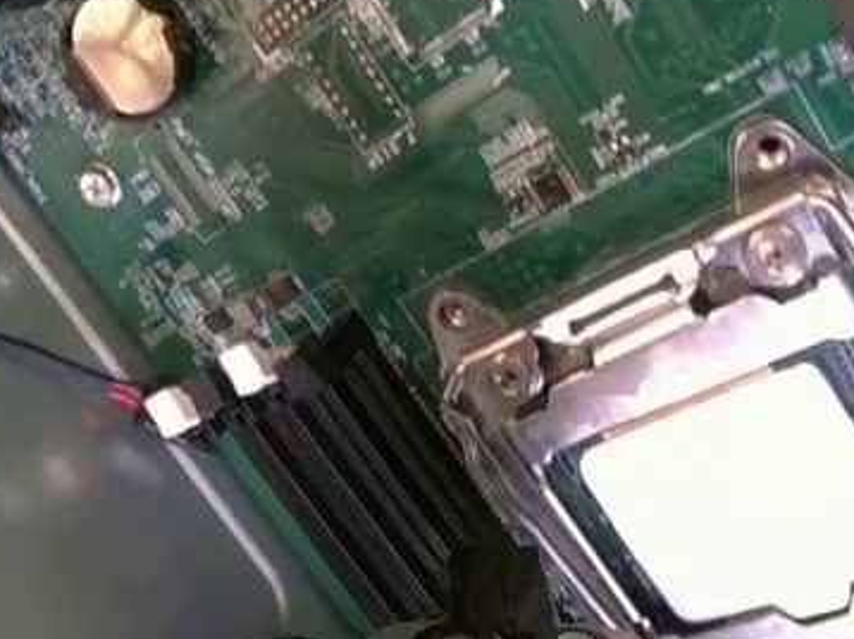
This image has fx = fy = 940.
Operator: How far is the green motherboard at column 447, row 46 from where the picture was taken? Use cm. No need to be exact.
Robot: Around 14 cm.
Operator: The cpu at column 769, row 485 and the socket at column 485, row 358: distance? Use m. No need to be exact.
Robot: About 0.05 m, straight-line.
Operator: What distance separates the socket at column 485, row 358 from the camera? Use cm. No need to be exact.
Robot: That's 16 cm.
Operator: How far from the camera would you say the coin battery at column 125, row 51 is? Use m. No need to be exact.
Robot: Roughly 0.15 m.
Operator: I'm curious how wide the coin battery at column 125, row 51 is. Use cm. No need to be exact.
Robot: Somewhere near 2 cm.
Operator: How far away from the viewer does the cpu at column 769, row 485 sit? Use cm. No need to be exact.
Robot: Maybe 15 cm.
